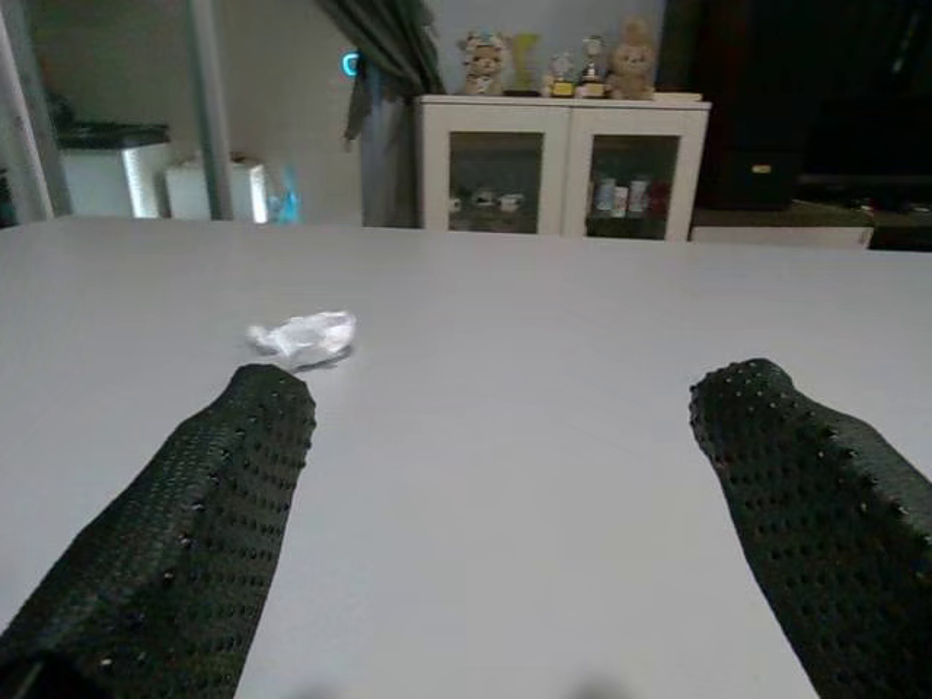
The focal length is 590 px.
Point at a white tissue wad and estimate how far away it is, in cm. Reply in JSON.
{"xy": [309, 341], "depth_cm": 36.9}
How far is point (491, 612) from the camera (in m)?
0.20
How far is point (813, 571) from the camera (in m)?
0.07
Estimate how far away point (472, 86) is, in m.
1.38
